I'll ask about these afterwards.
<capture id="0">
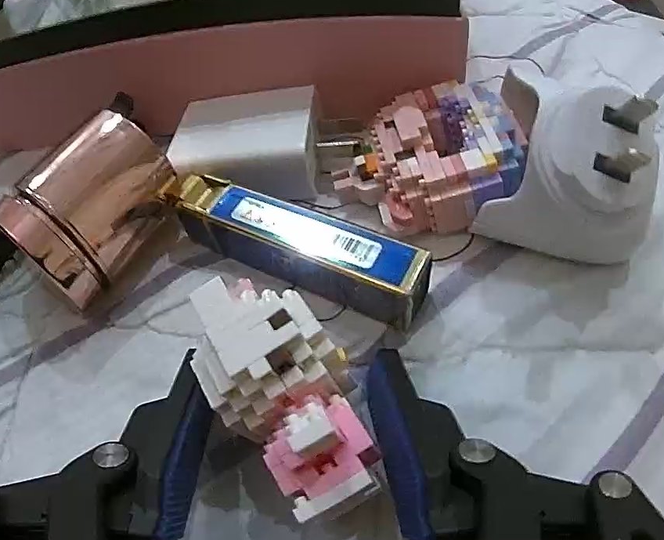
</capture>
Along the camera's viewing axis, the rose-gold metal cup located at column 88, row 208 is 4.8 inches out.
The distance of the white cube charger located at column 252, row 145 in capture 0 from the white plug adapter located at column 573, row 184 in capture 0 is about 3.8 inches.
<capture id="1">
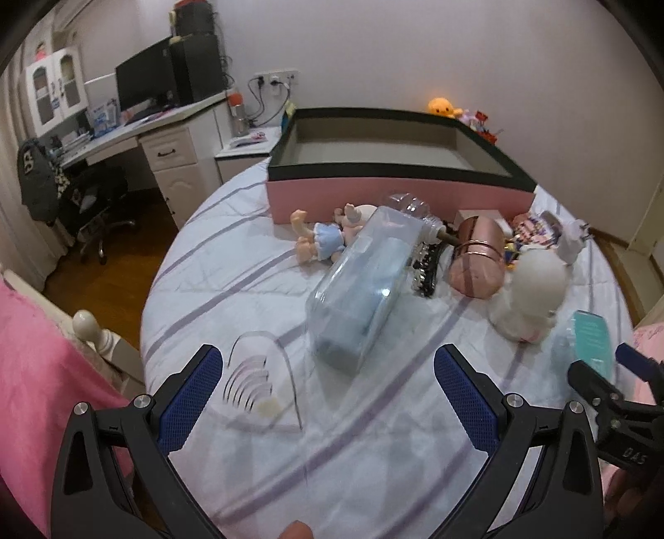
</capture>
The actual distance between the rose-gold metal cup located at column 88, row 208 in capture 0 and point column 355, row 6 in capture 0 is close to 4.1 inches.
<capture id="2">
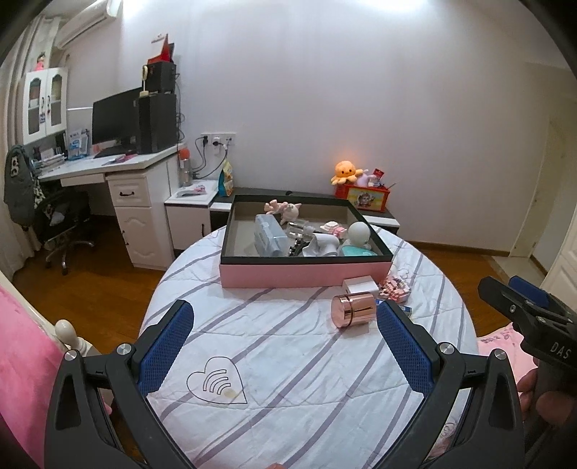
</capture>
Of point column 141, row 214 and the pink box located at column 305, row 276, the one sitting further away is point column 141, row 214.
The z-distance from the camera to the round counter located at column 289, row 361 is 9.2 inches.
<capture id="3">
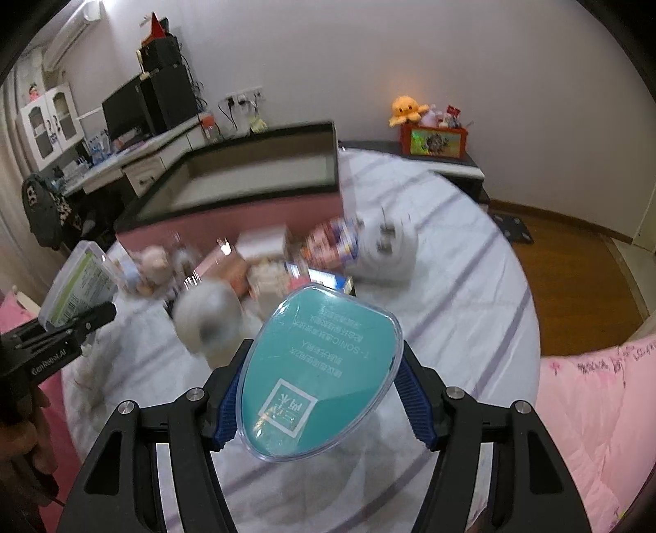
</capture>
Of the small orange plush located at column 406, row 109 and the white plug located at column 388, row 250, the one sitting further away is the small orange plush.
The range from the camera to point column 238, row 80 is 40.4 inches.
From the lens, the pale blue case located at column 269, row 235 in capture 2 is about 14.0 inches away.
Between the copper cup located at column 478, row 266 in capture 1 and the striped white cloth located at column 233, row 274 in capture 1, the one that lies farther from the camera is the striped white cloth.
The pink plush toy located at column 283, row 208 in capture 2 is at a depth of 18.9 inches.
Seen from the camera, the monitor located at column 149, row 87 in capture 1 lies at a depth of 37.1 inches.
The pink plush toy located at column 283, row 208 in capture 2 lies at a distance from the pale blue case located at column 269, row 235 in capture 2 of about 5.5 inches.
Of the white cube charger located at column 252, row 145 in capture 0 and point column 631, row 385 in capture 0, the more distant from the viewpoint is the white cube charger located at column 252, row 145 in capture 0.
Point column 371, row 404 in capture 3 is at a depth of 2.9 inches.
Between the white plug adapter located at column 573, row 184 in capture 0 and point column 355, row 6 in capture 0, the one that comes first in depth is the white plug adapter located at column 573, row 184 in capture 0.
